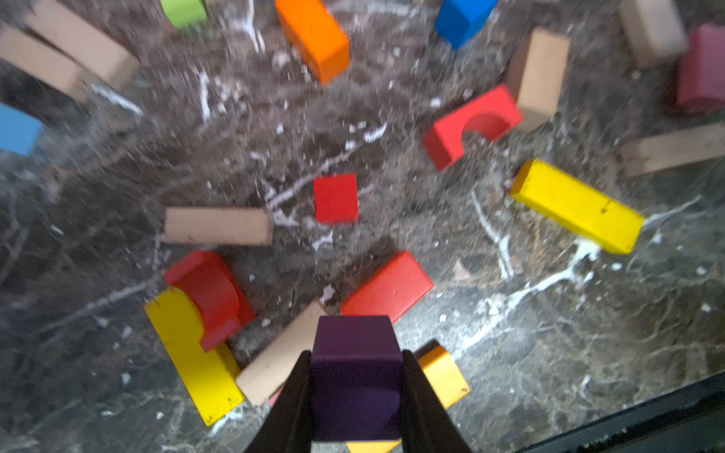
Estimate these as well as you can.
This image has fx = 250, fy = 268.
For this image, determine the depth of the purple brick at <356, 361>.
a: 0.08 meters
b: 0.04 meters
a
